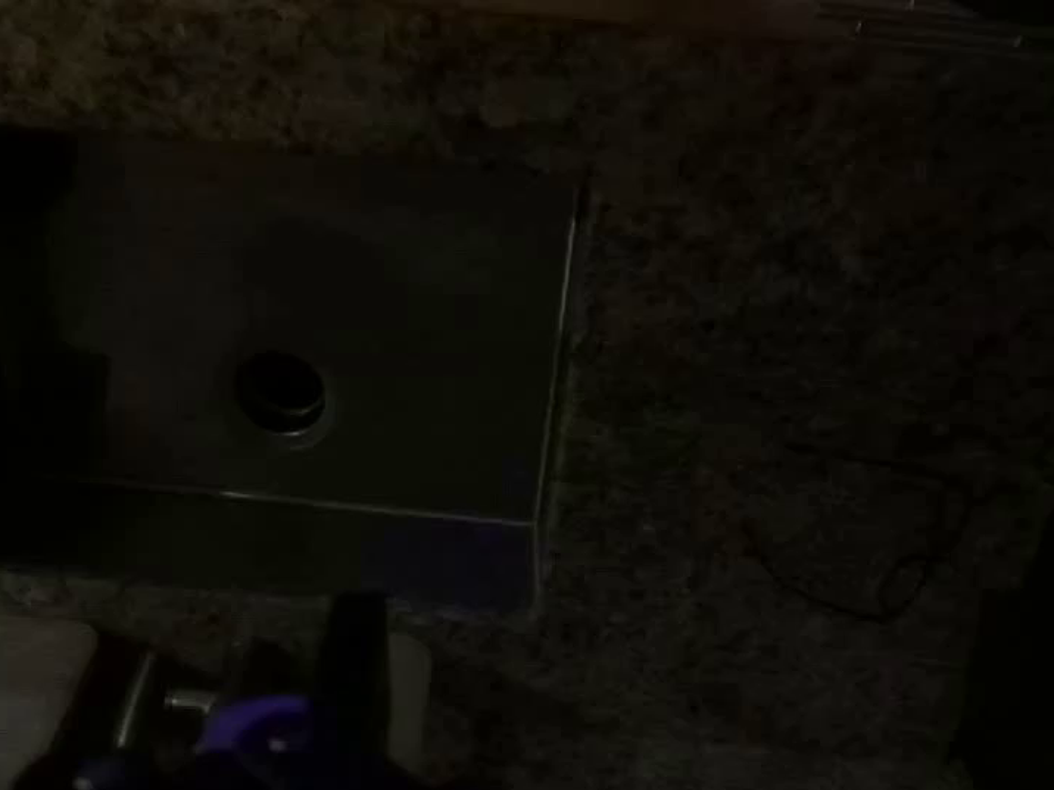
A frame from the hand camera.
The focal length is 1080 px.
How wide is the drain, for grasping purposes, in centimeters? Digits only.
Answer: 9.3
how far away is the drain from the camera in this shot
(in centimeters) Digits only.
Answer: 102.2
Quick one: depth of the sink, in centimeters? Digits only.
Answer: 96.7
